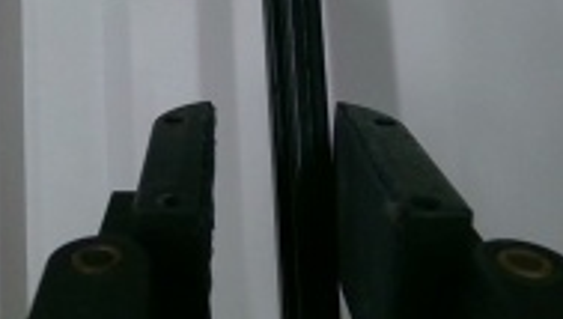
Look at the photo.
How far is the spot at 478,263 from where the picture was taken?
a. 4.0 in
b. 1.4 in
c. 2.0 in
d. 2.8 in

d

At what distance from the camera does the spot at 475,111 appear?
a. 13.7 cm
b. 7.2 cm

a

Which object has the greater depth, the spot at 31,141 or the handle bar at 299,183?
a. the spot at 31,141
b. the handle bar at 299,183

a

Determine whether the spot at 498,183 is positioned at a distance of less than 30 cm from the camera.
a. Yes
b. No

a

